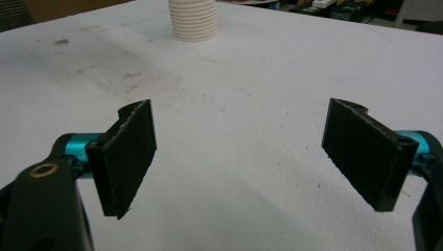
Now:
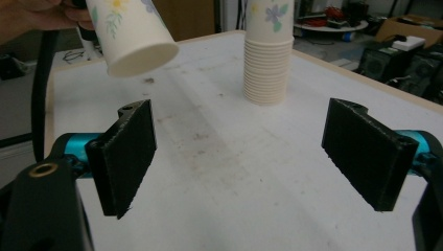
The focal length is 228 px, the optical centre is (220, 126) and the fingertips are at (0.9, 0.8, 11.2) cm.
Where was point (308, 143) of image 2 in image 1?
[248, 60]
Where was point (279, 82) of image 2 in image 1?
[210, 22]
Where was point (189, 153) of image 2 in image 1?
[120, 90]
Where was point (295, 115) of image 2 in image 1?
[230, 43]
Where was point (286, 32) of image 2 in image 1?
out of view
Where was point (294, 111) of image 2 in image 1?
[229, 40]
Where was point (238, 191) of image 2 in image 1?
[181, 108]
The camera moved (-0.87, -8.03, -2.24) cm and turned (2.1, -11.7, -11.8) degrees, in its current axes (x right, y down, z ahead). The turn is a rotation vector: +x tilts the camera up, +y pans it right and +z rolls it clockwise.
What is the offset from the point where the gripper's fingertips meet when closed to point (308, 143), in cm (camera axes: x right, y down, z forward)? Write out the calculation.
Match in image 1: (248, 60)
Lens distortion: small
With the camera's turn undone = (248, 60) rotated by (-2.1, 11.7, 11.8) degrees = (309, 78)
Parallax in y = 78 - 143 = -65 px
Pixels from centre = 78 - 126 = -48 px
Depth = (focal length × move down - pixels from centre × move ahead) / parallax = (228 × (-8.03) - (-48) × (-2.24)) / (-65) = (-1830.84 - 107.52) / (-65) = -1938.36 / (-65) = 29.8 cm
Right of the camera = (x - centre x) × depth / focal length = (308 - 220) × 29.8 / 228 = 11.5 cm
Down from the camera = (y - centre y) × depth / focal length = (143 - 126) × 29.8 / 228 = 2.2 cm
From the fingertips = (right, down, depth) - fingertips = (11.5, 2.2, 29.8) - (0.9, 0.8, 11.2) = (10.6, 1.4, 18.6) cm
Would the fingertips close on that exact spot? no
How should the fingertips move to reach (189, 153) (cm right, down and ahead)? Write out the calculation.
Match in image 1: (120, 90)
Lens distortion: small
With the camera's turn undone = (120, 90) rotated by (-2.1, 11.7, 11.8) degrees = (180, 87)
Parallax in y = 87 - 153 = -66 px
Pixels from centre = 87 - 126 = -39 px
Depth = (focal length × move down - pixels from centre × move ahead) / parallax = (228 × (-8.03) - (-39) × (-2.24)) / (-66) = (-1830.84 - 87.36) / (-66) = -1918.2 / (-66) = 29.1 cm
Right of the camera = (x - centre x) × depth / focal length = (189 - 220) × 29.1 / 228 = -4.0 cm
Down from the camera = (y - centre y) × depth / focal length = (153 - 126) × 29.1 / 228 = 3.4 cm
From the fingertips = (right, down, depth) - fingertips = (-4.0, 3.4, 29.1) - (0.9, 0.8, 11.2) = (-4.9, 2.6, 17.9) cm
Would the fingertips close on that exact spot? no
